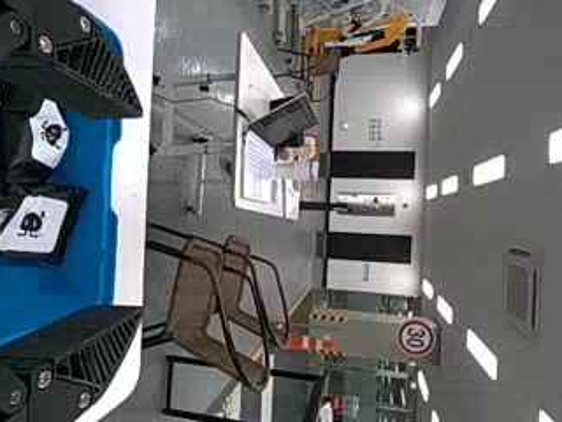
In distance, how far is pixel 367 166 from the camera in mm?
8695

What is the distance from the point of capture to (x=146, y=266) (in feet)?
6.596

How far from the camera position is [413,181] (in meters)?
8.582

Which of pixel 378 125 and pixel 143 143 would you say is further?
pixel 378 125

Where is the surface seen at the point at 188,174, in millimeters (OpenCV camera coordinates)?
(-598, -233, 2461)

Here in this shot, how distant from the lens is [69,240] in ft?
1.395

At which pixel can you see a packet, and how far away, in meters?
(37, 225), 0.369 meters

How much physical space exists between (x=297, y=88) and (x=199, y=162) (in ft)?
11.073

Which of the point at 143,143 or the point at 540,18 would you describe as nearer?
the point at 143,143

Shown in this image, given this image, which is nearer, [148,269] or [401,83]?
[148,269]

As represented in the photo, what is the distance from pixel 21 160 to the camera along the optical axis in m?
0.351

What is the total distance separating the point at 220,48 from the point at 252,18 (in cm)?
89.6

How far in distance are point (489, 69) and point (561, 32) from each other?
1837mm

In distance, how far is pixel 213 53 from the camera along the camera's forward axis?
2.796 metres

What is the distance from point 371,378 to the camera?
9867 millimetres

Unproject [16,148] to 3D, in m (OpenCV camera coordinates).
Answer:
(-0.246, -0.058, 0.349)

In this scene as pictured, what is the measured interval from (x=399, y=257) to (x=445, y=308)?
6.610 ft

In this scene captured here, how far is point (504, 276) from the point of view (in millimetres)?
4424
